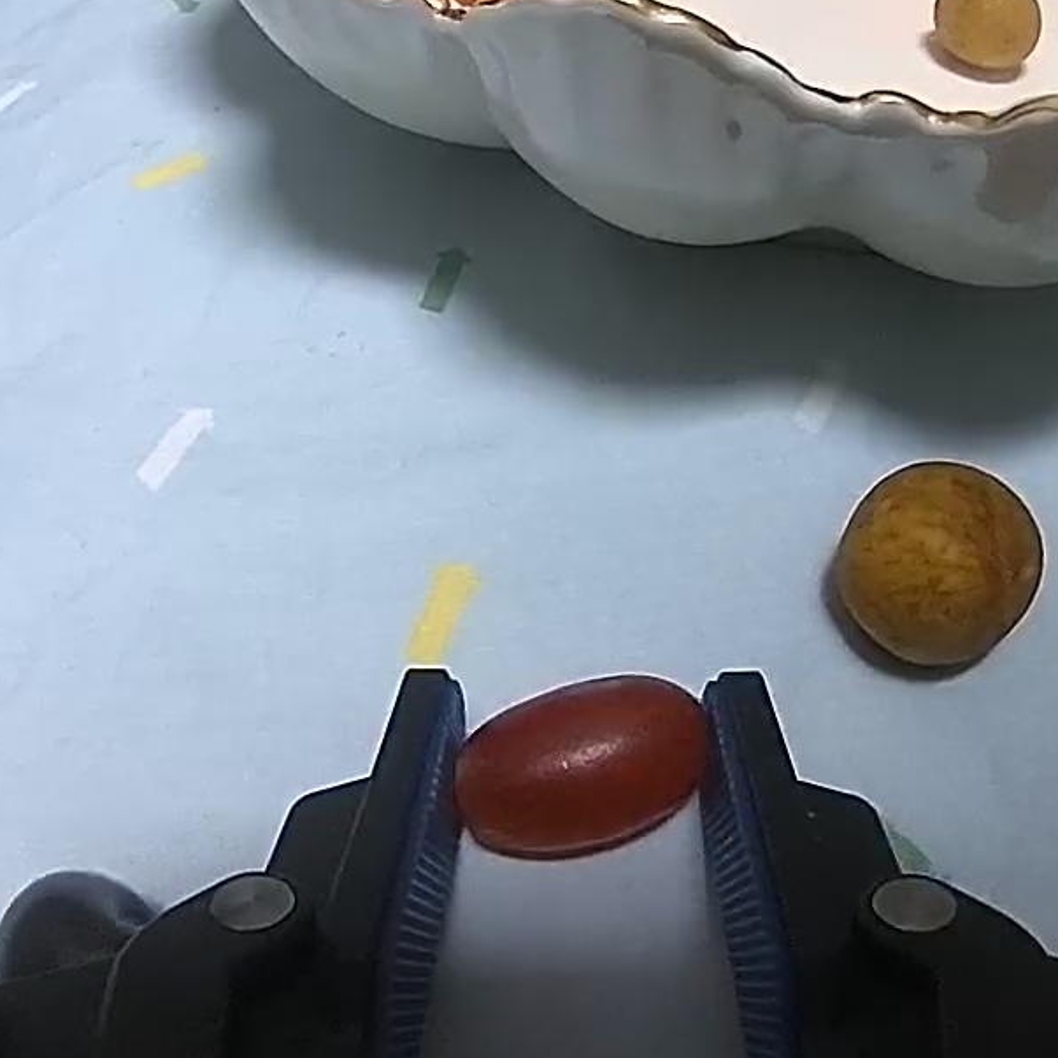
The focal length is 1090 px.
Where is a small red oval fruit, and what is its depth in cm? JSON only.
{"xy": [579, 762], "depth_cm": 10.9}
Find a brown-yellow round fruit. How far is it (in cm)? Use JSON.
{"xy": [939, 564], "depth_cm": 12.2}
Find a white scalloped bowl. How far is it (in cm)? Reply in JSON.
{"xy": [714, 151], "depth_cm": 12.2}
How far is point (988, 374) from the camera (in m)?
0.17
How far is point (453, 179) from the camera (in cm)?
19.2
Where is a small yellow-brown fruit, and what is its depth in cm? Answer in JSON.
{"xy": [986, 16], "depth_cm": 19.8}
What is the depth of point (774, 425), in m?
0.16
